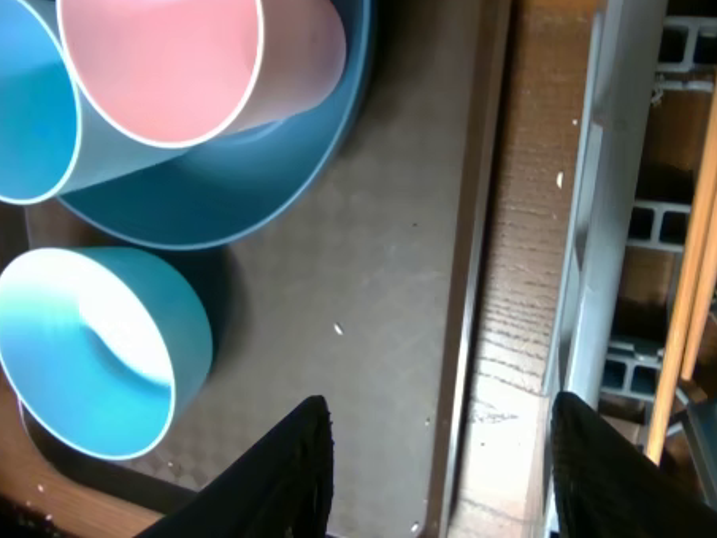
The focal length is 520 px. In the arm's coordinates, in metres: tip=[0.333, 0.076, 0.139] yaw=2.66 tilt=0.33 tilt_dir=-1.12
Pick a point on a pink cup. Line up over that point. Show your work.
Pink cup: at (168, 84)
Spot straight below the gripper: (518, 253)
Gap right in the picture ≈ -0.119 m
Gap up in the picture ≈ 0.071 m
Picture right, in the arm's axes = (cos(yaw), sin(yaw)) = (cos(2.66), sin(2.66)) = (-0.886, 0.463)
Picture up, in the arm's axes = (-sin(yaw), cos(yaw)) = (-0.463, -0.886)
Move = gap right · picture right + gap up · picture up = -0.119 · (-0.886, 0.463) + 0.071 · (-0.463, -0.886) = (0.073, -0.118) m
Goal = tip + move = (0.333, 0.076) + (0.073, -0.118) = (0.406, -0.042) m
Length of the move = √(0.073² + (-0.118)²) = 0.139 m
Lined up already (within 0.02 m)? 0.139 ≥ 0.02, so no
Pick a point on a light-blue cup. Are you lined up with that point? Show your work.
Light-blue cup: at (97, 313)
Spot straight below the gripper: (518, 253)
Gap right in the picture ≈ -0.253 m
Gap up in the picture ≈ -0.056 m
Picture right, in the arm's axes = (cos(yaw), sin(yaw)) = (cos(2.66), sin(2.66)) = (-0.886, 0.463)
Picture up, in the arm's axes = (-sin(yaw), cos(yaw)) = (-0.463, -0.886)
Move = gap right · picture right + gap up · picture up = -0.253 · (-0.886, 0.463) + (-0.056) · (-0.463, -0.886) = (0.250, -0.068) m
Goal = tip + move = (0.333, 0.076) + (0.250, -0.068) = (0.583, 0.008) m
Length of the move = √(0.250² + (-0.068)²) = 0.259 m
Lined up (within 0.02 m)? 0.259 ≥ 0.02, so no
